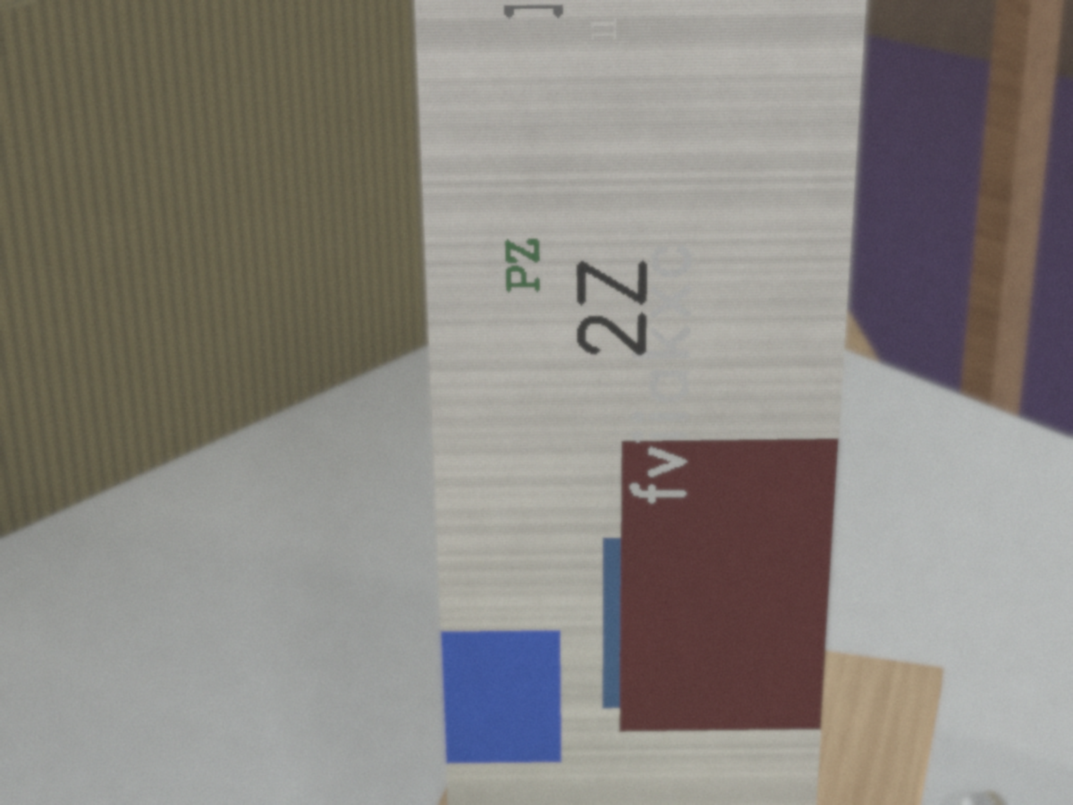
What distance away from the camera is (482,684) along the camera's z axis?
1.371 ft

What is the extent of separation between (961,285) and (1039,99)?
145.4cm

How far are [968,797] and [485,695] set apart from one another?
0.547 metres

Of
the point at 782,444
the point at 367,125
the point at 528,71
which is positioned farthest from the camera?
the point at 367,125

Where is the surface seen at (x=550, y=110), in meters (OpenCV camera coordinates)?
(0.002, -0.049, 0.361)

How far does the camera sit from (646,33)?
0.355 metres

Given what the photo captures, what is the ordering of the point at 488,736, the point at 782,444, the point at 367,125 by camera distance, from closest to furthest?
1. the point at 782,444
2. the point at 488,736
3. the point at 367,125

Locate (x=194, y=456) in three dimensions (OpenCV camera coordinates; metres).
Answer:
(-0.195, 0.031, 1.231)

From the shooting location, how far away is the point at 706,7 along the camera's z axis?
353 mm

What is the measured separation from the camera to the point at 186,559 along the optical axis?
44.74 inches

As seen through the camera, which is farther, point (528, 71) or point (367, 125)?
point (367, 125)

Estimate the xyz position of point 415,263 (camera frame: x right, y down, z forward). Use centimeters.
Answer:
(-7.4, -8.5, 131.7)

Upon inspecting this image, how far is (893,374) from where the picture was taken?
4.292 feet

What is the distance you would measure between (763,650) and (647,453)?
0.162ft

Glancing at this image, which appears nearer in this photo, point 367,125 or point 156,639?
point 156,639

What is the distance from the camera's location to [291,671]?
104.7 centimetres

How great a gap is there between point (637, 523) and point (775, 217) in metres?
0.066

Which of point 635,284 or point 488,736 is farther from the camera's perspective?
point 488,736

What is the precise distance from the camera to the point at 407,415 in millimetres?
1271

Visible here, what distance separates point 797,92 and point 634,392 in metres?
0.062

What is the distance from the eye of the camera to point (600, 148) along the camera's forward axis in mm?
365

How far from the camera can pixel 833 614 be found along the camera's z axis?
1.084 m

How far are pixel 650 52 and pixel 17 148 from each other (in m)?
0.780
